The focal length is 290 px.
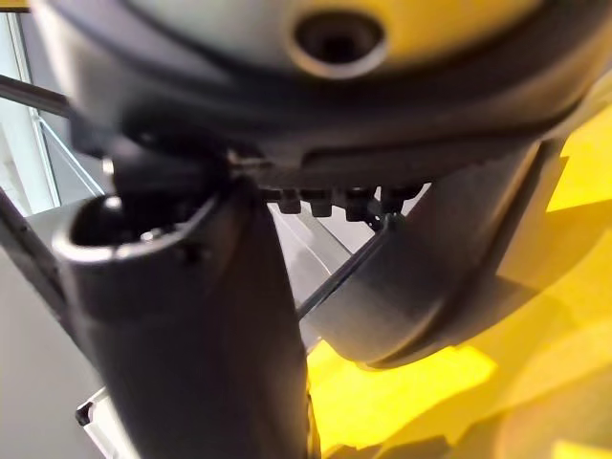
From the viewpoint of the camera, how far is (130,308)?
0.153 ft

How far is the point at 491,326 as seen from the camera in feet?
0.365

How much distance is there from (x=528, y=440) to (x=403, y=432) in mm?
43

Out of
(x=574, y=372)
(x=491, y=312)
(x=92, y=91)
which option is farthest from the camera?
(x=491, y=312)

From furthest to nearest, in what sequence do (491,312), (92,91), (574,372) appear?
1. (491,312)
2. (574,372)
3. (92,91)

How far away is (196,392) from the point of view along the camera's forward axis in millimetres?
54

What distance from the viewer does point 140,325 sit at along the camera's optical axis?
4.8 cm

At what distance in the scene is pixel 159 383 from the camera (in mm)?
52

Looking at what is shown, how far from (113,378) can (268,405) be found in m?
0.032

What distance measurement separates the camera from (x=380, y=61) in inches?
1.98

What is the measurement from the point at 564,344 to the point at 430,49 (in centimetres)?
9.6

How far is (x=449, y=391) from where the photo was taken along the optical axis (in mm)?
106

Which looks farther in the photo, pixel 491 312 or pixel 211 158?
pixel 491 312

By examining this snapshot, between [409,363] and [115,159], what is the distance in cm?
13.5

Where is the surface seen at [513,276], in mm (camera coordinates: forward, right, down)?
(119, 83, 18)

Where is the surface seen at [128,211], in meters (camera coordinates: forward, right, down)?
(0.058, -0.037, -0.004)

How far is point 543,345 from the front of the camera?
93 mm

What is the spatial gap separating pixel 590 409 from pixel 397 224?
0.081 meters

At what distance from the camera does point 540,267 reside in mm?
112

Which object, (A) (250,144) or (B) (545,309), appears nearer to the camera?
(A) (250,144)

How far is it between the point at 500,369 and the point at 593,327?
0.099 feet

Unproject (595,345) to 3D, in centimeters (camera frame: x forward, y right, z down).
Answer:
(8.2, 8.2, 3.2)

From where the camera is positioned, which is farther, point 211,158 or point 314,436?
point 314,436
